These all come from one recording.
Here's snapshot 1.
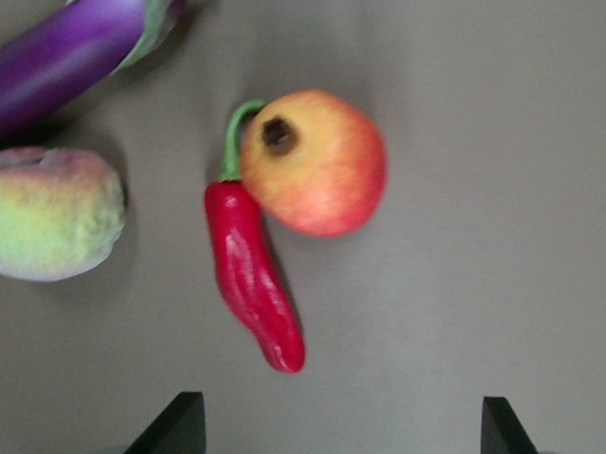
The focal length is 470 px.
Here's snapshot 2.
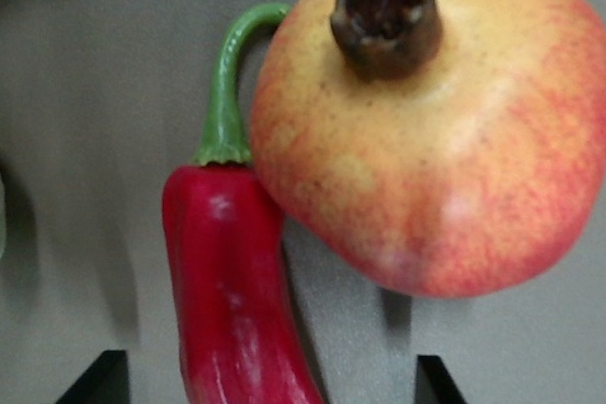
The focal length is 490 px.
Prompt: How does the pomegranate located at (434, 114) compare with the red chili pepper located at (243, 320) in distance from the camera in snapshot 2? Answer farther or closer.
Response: closer

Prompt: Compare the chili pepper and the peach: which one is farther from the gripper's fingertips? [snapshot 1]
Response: the peach

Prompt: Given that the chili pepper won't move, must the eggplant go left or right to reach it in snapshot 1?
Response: right

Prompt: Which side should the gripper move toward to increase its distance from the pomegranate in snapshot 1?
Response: right

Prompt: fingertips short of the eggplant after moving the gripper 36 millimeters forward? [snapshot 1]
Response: yes

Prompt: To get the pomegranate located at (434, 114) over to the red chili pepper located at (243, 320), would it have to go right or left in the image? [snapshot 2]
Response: left

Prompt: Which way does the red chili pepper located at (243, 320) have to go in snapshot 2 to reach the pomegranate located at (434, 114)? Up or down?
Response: up

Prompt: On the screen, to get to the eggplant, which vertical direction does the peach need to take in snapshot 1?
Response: up

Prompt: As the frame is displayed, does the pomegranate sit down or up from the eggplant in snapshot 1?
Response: down

